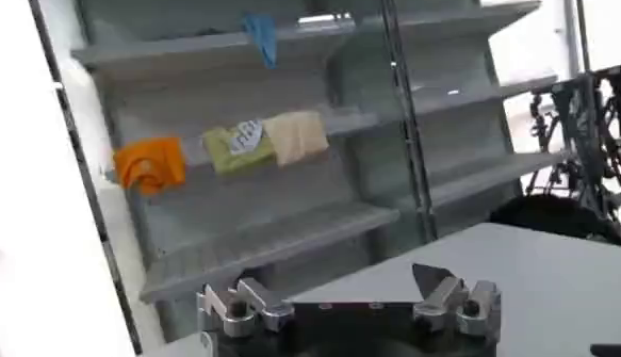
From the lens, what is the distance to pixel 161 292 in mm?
1027

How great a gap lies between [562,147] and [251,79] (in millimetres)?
1673

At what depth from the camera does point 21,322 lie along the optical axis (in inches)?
57.35

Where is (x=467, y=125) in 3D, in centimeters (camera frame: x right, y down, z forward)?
(84.6, -28.7, 186.9)

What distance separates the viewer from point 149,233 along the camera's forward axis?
1.374 meters

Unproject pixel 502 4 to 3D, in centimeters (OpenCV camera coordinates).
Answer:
(82.0, -74.2, 147.5)

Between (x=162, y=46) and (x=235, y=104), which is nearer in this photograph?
(x=162, y=46)

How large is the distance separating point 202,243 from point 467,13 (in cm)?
141.5

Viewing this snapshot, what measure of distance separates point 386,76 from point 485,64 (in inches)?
40.33

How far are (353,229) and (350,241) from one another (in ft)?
1.271

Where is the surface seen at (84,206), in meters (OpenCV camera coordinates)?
(-0.948, 0.117, 1.498)

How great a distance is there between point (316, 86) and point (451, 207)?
0.911 m

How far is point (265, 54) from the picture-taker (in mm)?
1147

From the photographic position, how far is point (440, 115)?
1.813 meters

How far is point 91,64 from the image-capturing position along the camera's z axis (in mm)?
1055

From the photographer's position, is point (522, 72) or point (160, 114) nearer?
point (160, 114)

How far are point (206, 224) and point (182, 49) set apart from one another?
2.224ft

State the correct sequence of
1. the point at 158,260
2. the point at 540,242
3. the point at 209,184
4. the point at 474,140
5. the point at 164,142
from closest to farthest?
the point at 540,242 < the point at 164,142 < the point at 158,260 < the point at 209,184 < the point at 474,140

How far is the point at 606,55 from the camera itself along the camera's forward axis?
94.06 inches

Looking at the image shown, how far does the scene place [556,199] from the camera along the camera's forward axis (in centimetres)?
151.0

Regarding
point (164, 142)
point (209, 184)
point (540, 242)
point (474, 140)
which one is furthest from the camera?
point (474, 140)

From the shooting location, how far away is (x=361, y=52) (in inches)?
51.99

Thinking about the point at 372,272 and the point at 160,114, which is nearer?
the point at 372,272
